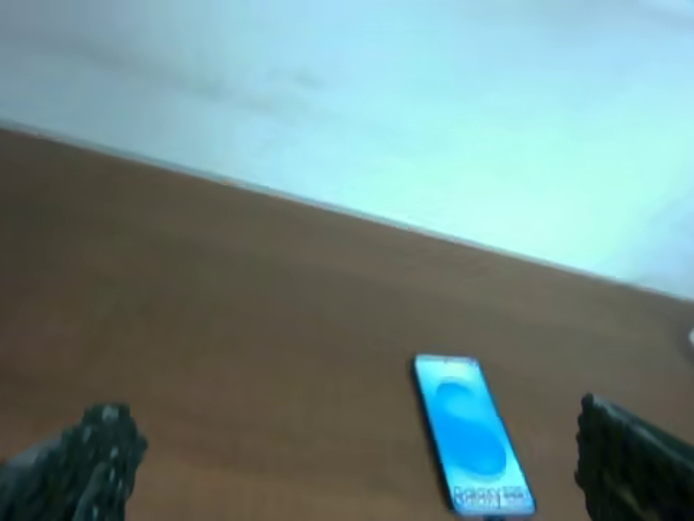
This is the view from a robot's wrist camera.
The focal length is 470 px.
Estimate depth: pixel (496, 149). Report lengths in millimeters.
626 millimeters
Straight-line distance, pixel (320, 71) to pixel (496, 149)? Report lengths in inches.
10.0 inches
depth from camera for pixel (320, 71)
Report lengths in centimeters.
58.0 centimeters
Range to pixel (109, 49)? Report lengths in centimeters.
57.8 centimeters
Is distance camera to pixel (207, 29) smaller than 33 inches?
yes
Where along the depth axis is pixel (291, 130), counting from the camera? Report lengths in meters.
0.626 meters
